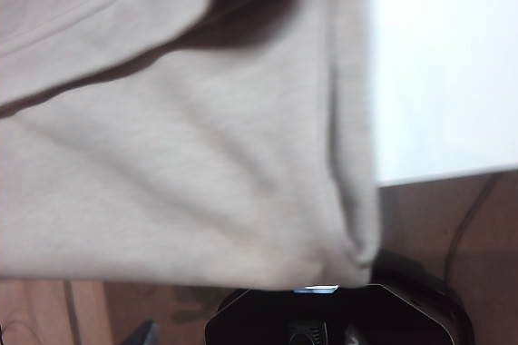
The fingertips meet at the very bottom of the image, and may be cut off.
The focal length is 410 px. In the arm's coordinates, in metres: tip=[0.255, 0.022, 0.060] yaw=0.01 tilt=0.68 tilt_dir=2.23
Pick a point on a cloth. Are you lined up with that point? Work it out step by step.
Cloth: pixel (180, 126)
Spot straight below the gripper: (305, 295)
Error right in the image ~ -0.049 m
Error up in the image ~ 0.051 m
Image right, in the arm's axes = (cos(yaw), sin(yaw)) = (cos(0.01), sin(0.01)) = (1.000, 0.010)
Image up, in the arm's axes = (-sin(yaw), cos(yaw)) = (-0.010, 1.000)
Move = error right * image right + error up * image up = -0.049 * (1.000, 0.010) + 0.051 * (-0.010, 1.000) = (-0.050, 0.051) m
Goal = tip + move = (0.255, 0.022) + (-0.050, 0.051) = (0.205, 0.073) m
Distance to move = sqrt((-0.050)**2 + 0.051**2) = 0.071 m
Lined up (within 0.02 m)? 0.071 >= 0.02, so no
